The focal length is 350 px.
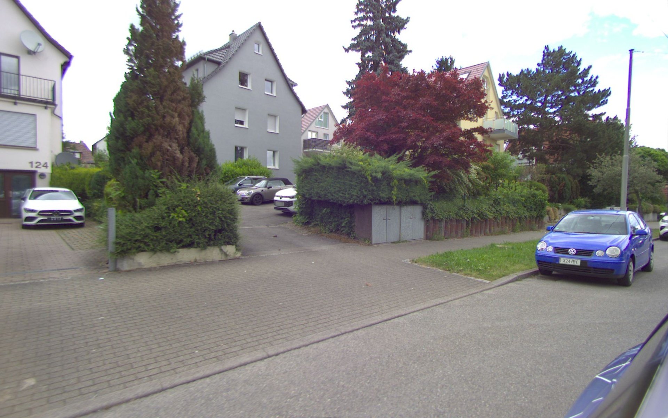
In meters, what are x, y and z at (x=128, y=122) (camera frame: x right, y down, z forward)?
(-4.42, -1.73, 7.57)

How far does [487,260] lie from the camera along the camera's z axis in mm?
8340

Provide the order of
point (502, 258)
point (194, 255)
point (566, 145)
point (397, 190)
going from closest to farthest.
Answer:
point (194, 255) < point (502, 258) < point (397, 190) < point (566, 145)

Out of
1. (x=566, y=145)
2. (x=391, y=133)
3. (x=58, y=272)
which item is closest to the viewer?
(x=58, y=272)

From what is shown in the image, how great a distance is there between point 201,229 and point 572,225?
9.22 m

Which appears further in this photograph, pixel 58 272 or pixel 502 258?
pixel 502 258

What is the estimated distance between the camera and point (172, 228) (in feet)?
23.1

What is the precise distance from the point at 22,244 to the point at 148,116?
5333 mm

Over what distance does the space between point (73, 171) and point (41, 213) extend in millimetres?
5635

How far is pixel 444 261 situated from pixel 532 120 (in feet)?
101

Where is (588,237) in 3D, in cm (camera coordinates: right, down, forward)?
(535, 64, 714)

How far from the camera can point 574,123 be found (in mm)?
29795

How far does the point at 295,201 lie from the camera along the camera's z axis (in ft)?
43.4

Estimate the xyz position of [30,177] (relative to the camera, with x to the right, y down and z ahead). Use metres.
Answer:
(-13.93, -1.25, 16.11)

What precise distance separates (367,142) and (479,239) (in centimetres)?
592

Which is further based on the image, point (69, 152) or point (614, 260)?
point (69, 152)

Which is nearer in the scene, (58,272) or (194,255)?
(58,272)

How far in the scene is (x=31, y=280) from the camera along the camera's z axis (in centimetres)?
563

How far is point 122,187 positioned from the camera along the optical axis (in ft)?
24.4

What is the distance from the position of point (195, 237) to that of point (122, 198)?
70.5 inches

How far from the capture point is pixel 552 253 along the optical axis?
24.0 feet

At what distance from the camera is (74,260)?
293 inches

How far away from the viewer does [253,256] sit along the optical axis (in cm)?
806
